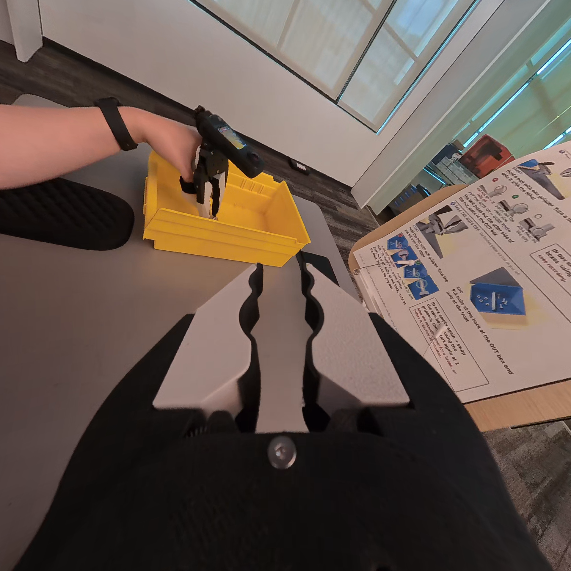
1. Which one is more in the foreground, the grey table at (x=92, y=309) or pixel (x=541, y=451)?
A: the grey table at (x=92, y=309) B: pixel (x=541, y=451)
A
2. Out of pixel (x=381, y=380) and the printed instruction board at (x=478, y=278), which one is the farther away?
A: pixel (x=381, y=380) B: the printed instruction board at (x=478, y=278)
B
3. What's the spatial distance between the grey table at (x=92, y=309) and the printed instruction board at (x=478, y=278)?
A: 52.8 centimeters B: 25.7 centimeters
A
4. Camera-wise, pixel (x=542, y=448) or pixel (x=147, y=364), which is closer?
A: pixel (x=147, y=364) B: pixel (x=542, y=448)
A
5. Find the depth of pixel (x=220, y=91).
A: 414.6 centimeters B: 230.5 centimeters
B
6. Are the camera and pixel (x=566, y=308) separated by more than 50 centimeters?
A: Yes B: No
B
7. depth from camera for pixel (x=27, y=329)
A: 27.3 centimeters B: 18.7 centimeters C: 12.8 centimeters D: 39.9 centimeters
A
